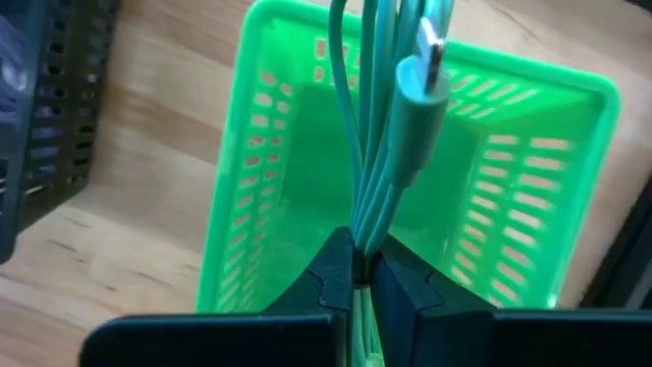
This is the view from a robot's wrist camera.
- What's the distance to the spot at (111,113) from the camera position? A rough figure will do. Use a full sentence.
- The camera is separated from the spot at (111,113) by 0.15 m.
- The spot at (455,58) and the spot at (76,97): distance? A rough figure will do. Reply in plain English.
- Straight-line distance, the spot at (455,58) to the spot at (76,97): 0.14 m.
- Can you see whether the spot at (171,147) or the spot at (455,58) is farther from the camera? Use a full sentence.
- In this photo, of the spot at (171,147) and the spot at (455,58), the more distant one is the spot at (171,147).
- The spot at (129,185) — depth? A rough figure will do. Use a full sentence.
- The photo places the spot at (129,185) at a depth of 0.15 m.
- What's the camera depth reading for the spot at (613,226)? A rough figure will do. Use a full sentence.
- Relative to the camera, the spot at (613,226) sits at a depth of 0.17 m.
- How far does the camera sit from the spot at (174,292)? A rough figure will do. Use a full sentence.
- The distance between the lens and the spot at (174,292) is 0.16 m.
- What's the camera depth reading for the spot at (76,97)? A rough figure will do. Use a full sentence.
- Seen from the camera, the spot at (76,97) lies at a depth of 0.12 m.
